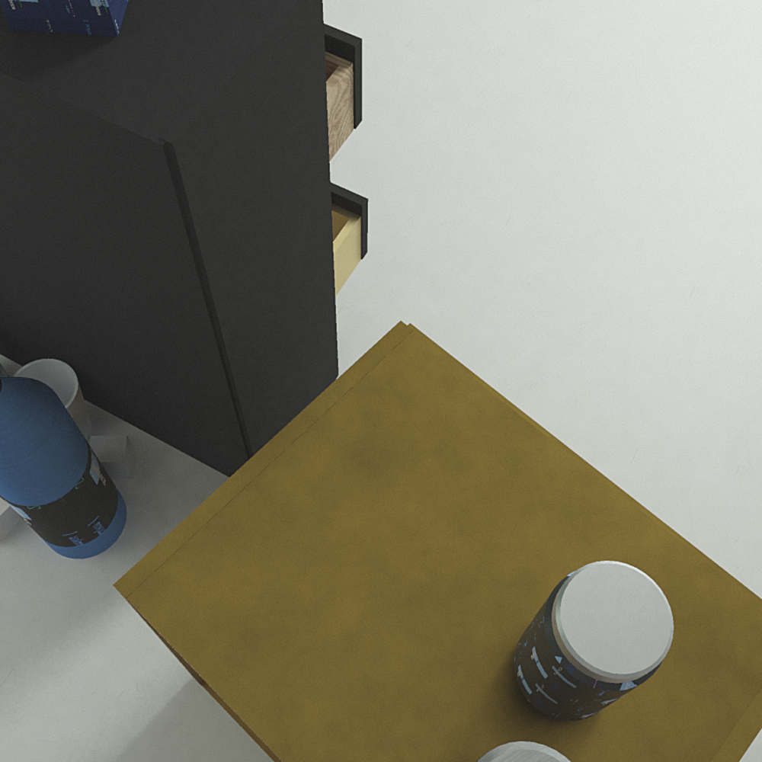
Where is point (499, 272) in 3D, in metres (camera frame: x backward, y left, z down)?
(-1.119, -0.146, -0.134)

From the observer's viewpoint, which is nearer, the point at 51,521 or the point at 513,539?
the point at 513,539

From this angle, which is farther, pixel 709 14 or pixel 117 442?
pixel 709 14

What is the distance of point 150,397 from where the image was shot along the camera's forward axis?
89.4cm

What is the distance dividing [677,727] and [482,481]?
19.8 centimetres

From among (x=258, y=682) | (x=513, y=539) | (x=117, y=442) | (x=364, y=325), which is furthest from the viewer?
(x=364, y=325)

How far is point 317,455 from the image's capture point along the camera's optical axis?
2.121ft

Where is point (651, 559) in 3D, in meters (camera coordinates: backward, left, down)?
(-0.615, -0.183, 0.121)

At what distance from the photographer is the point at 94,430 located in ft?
3.303

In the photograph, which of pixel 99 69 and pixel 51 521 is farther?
pixel 51 521

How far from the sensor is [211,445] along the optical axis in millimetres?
922

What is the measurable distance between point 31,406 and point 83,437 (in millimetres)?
101

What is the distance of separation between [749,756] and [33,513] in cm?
70.4

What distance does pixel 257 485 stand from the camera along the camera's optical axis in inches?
24.99

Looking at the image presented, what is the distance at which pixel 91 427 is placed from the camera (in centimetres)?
100.9

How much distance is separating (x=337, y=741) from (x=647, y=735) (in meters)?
0.191

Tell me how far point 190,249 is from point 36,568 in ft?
1.622

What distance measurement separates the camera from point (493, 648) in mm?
585

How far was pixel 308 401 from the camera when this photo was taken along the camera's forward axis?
3.220 feet

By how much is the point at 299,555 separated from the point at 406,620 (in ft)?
0.274

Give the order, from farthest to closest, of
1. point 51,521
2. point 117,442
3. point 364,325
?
point 364,325
point 117,442
point 51,521

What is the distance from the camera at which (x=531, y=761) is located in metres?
0.440

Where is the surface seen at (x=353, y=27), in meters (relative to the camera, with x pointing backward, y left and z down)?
(-1.320, 0.040, -0.515)
